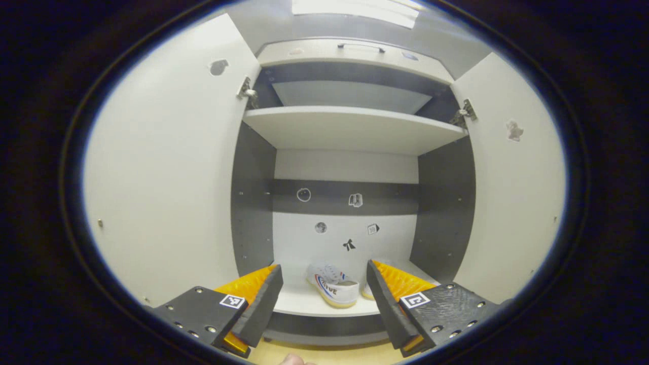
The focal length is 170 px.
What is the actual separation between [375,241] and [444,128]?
0.454 metres

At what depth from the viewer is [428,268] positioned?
1.222 feet

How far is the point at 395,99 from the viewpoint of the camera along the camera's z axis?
1.399 feet

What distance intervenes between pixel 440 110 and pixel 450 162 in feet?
0.586

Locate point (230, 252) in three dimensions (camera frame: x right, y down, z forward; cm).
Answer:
(-17.2, 14.2, 23.8)

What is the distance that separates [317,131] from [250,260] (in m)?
0.401

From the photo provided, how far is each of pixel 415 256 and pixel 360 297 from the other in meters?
0.302

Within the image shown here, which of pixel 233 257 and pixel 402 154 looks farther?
pixel 402 154

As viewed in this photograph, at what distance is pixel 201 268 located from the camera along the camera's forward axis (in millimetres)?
147

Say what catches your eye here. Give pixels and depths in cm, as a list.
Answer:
- shoe cabinet [349, 129]: 35.0 cm
- white shoe [332, 283]: 31.2 cm
- bottom shelf [310, 301]: 28.9 cm

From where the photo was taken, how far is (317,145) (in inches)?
19.06

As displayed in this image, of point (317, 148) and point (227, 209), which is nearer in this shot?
point (227, 209)

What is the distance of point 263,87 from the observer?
1.102ft

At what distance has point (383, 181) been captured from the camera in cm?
52.8

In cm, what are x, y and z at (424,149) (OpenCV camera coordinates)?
(31.7, -12.6, 43.4)

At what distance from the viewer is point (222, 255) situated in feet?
0.685

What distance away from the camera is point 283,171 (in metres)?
0.527

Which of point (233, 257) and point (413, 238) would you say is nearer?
point (233, 257)
